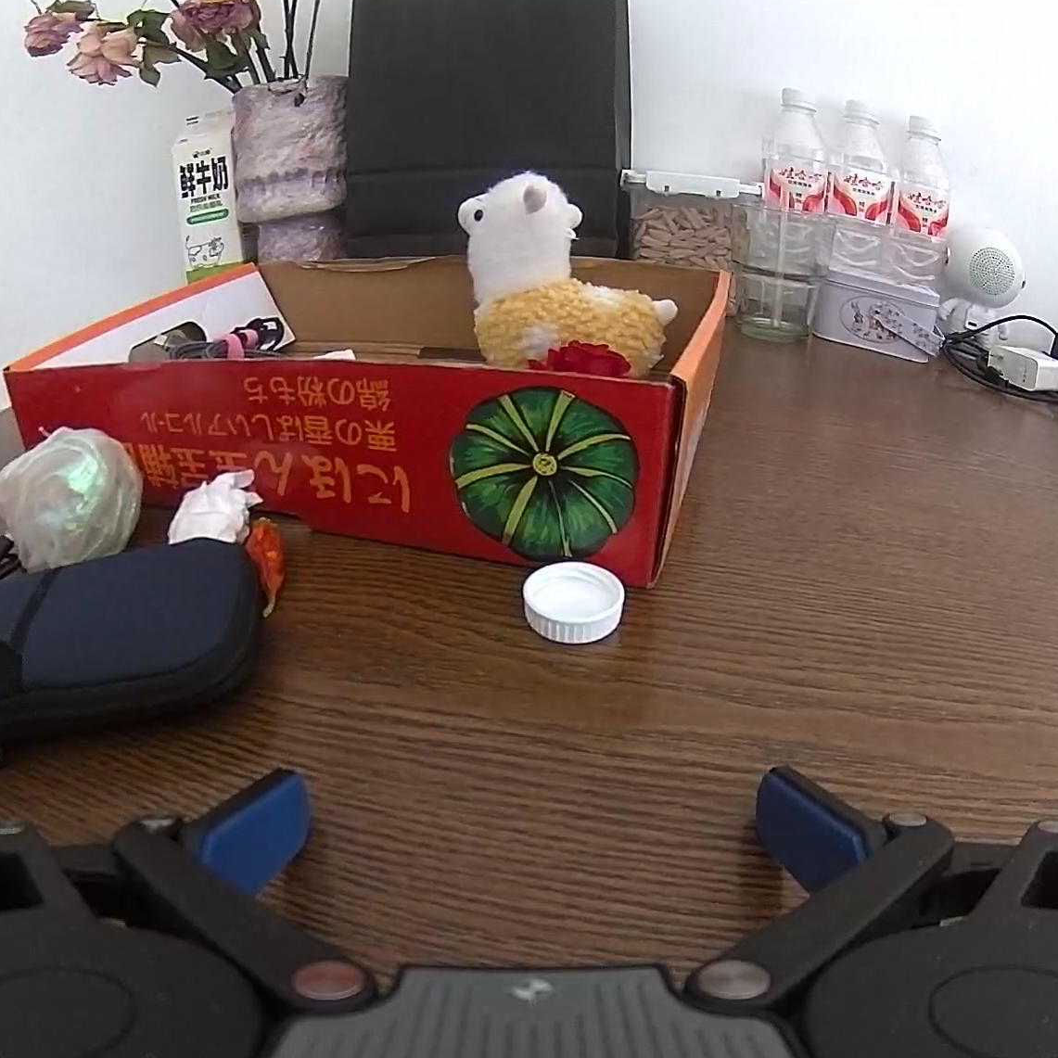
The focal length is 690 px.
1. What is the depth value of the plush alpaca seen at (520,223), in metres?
About 0.320 m
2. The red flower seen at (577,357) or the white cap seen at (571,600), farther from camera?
The red flower
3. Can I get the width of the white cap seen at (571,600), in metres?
About 0.030 m
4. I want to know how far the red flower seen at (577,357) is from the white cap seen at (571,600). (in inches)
About 6.2 in
